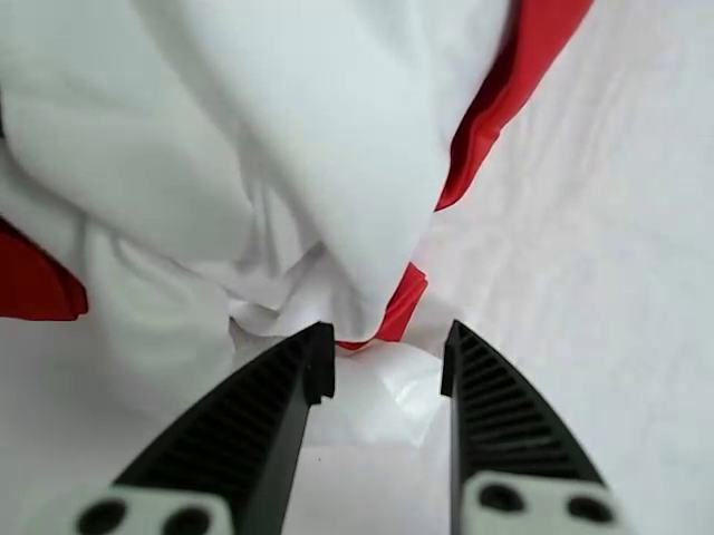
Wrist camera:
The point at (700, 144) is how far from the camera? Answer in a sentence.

The depth at the point at (700, 144) is 6.0 inches.

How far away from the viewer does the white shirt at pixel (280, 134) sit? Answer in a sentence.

The z-distance from the camera to the white shirt at pixel (280, 134) is 3.6 inches.

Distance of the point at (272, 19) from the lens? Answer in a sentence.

Seen from the camera, the point at (272, 19) lies at a depth of 3.4 inches.

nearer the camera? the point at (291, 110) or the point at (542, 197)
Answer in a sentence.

In the comparison between the point at (291, 110) and the point at (542, 197), the closer to the camera is the point at (291, 110).

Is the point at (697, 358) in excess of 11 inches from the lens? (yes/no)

no

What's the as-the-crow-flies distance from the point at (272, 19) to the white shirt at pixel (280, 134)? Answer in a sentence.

The 3D distance between the point at (272, 19) and the white shirt at pixel (280, 134) comes to 0.7 inches.

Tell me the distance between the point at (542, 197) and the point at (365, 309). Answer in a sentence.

The vector from the point at (542, 197) to the point at (365, 309) has a length of 3.0 inches.

